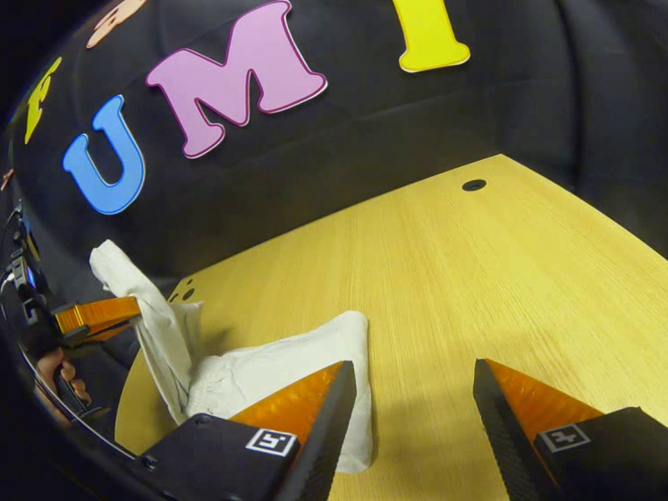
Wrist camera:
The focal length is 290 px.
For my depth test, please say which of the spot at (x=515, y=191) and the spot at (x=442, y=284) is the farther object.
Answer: The spot at (x=515, y=191)
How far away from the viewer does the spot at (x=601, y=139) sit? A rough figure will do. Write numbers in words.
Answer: Three hundred eighty-eight millimetres
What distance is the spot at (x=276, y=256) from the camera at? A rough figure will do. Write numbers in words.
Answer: Seven hundred thirty-one millimetres
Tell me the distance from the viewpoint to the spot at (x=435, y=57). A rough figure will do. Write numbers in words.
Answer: Four hundred fifty-four millimetres
